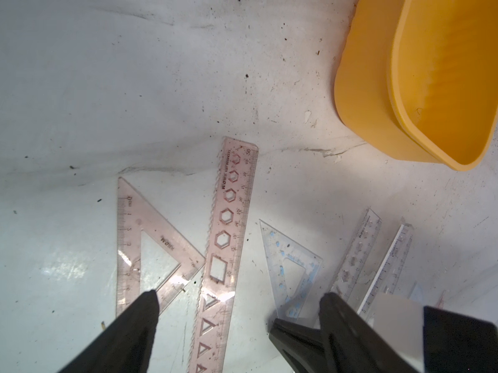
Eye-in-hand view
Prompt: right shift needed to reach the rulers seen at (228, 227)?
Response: Nope.

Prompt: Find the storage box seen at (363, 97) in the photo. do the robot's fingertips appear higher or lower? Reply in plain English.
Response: The robot's fingertips are lower in the photo.

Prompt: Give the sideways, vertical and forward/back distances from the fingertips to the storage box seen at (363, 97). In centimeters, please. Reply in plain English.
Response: 9.8 cm to the right, 7.0 cm up and 12.0 cm forward to reach the storage box.

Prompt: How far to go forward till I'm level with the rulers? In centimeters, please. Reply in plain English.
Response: 7.7 cm ahead.

